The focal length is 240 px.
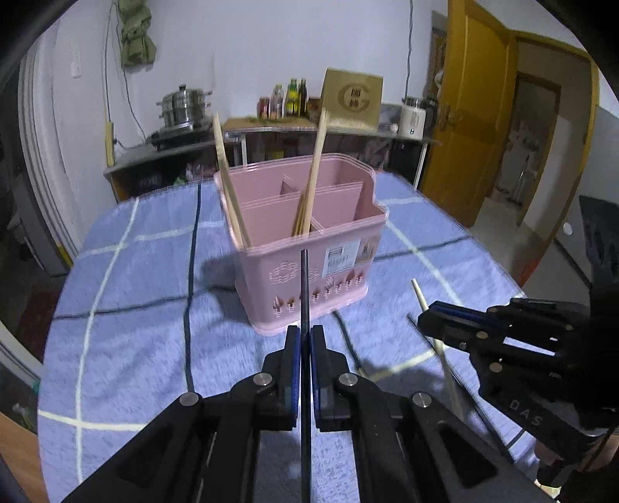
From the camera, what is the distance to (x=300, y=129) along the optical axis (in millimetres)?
953

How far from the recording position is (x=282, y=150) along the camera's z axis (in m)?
1.312

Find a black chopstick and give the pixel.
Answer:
[304, 286]

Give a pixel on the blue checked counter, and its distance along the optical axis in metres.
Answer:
[128, 341], 0.207 metres

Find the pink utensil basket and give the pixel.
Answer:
(309, 247)

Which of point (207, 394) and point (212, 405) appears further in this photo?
point (207, 394)

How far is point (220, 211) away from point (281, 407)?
40.0 centimetres

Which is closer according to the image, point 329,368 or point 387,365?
point 329,368

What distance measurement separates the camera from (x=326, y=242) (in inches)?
7.62

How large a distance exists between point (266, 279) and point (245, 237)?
0.039m

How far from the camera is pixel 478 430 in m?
0.152

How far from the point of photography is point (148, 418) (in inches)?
6.05

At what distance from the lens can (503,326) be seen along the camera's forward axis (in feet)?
0.347

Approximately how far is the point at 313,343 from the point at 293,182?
0.623ft

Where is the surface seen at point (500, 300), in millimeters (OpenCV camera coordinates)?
(296, 46, 273)

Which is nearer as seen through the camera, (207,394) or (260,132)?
(207,394)

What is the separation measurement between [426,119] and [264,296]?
1374 millimetres

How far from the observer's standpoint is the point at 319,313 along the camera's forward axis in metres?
0.255

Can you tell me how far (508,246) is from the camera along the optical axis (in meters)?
1.680

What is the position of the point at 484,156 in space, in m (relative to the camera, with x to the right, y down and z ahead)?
(1.373, -0.881, 1.289)
